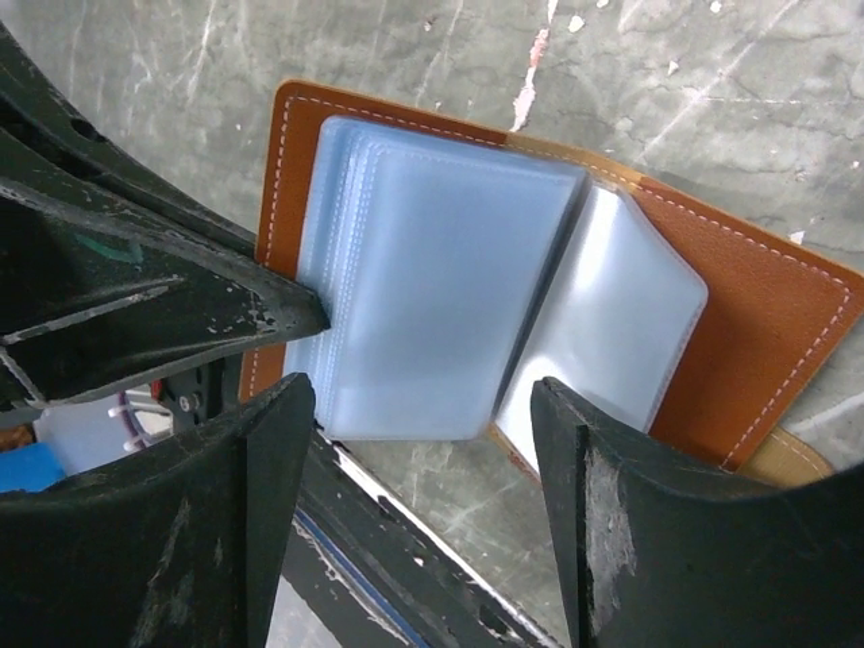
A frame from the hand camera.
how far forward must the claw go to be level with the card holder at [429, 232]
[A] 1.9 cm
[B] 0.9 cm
[A]

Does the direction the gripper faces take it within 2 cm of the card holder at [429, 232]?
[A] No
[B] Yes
[A]

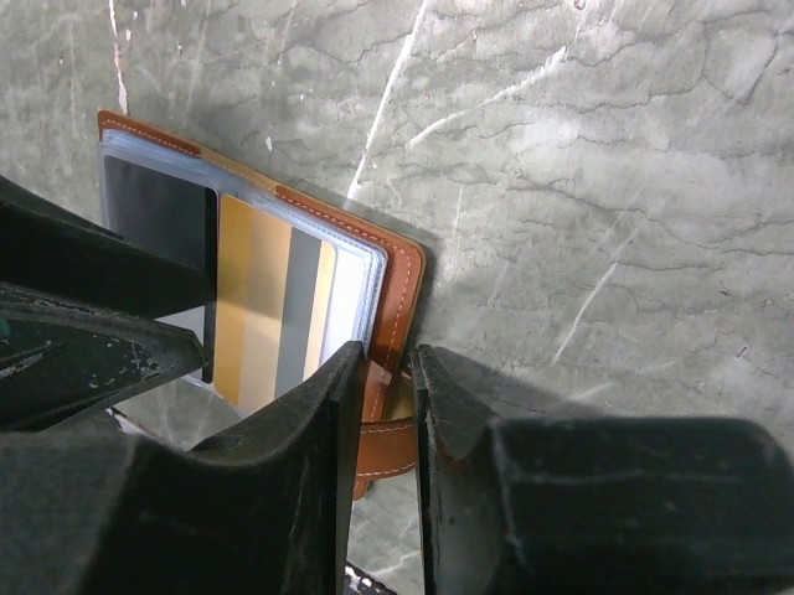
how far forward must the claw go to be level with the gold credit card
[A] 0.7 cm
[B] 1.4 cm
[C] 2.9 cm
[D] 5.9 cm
[C]

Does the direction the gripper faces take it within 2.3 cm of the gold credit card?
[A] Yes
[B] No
[B]

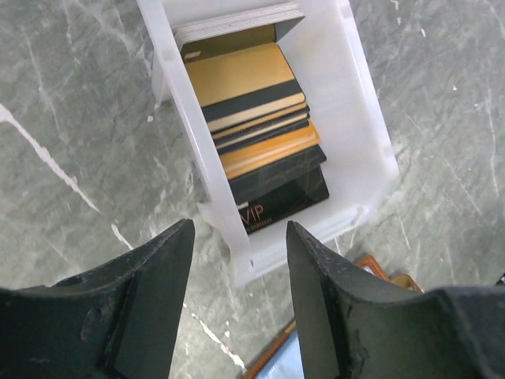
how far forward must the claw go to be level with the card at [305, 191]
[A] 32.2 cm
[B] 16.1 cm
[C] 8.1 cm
[C]

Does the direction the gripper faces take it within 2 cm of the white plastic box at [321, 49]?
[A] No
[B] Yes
[A]

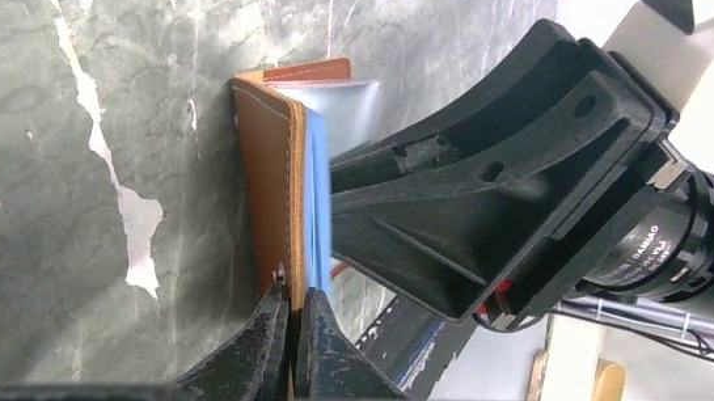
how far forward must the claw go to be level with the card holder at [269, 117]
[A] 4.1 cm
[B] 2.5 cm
[A]

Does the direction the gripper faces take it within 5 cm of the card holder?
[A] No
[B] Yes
[B]

